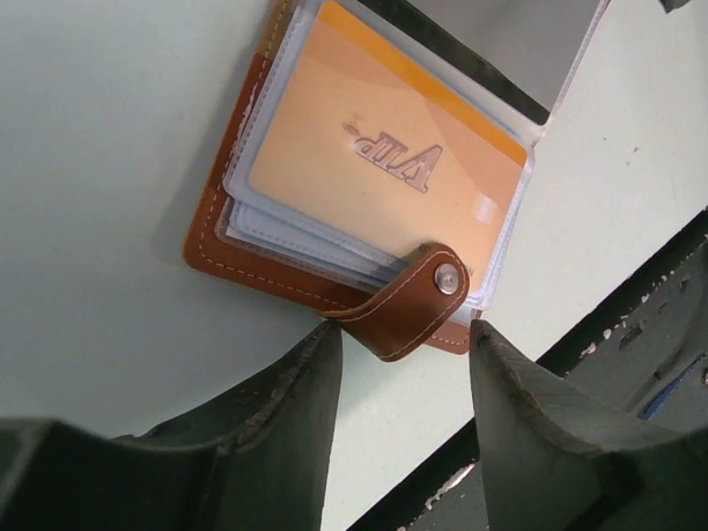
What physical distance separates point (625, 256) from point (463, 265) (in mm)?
119

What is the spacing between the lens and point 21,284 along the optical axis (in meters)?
0.12

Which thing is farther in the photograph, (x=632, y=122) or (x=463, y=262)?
(x=632, y=122)

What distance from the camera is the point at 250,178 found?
0.13m

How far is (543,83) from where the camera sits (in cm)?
16.9

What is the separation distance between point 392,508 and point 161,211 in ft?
0.41

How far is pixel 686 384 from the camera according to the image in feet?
0.84

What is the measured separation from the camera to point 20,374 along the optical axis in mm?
118

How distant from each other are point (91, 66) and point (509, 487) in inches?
4.89

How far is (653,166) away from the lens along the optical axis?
0.751 feet

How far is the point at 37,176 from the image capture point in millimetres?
116

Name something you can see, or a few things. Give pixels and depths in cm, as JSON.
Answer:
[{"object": "holder", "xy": [219, 241], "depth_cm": 12.7}, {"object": "orange card", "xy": [378, 166], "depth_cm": 14.2}]

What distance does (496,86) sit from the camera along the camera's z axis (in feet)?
0.52

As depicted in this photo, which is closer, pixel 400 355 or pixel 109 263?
pixel 109 263

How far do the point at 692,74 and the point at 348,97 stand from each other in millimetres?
210

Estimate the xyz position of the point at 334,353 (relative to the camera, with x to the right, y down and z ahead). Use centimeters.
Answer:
(-0.5, 2.3, 13.1)

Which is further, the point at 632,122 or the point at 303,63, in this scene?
the point at 632,122

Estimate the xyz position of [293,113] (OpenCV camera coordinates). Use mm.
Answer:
(-15, -39, 130)
